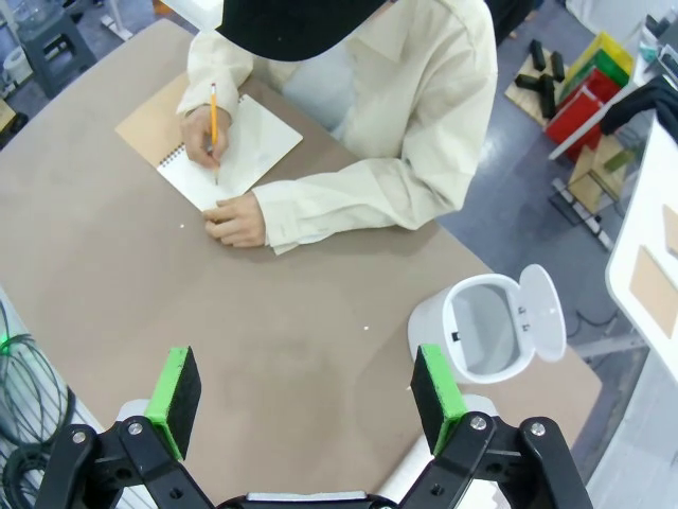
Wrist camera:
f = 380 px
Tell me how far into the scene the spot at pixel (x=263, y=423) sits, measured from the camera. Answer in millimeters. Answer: 497 mm.
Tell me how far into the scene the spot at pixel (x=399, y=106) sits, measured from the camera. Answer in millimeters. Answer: 535 mm.
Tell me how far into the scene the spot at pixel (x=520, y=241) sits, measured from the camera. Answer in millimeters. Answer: 1674 mm.
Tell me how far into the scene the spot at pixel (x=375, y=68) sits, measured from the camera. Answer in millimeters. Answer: 524 mm.
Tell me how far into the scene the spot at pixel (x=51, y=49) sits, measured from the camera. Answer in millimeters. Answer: 1477 mm.
